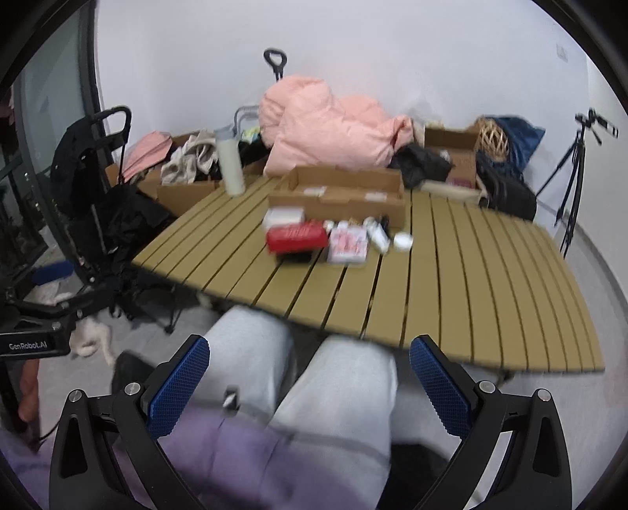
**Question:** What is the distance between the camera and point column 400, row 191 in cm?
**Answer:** Roughly 55.9 cm.

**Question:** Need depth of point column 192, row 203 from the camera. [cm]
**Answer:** Roughly 90.1 cm.

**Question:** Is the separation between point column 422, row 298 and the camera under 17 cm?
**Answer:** No.

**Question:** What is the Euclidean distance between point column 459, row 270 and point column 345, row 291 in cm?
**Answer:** Roughly 23.7 cm.

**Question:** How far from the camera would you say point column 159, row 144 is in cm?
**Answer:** Roughly 114.6 cm.

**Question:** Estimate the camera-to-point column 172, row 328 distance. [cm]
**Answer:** Roughly 91.2 cm.

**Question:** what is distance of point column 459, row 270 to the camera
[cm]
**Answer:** Roughly 41.0 cm.

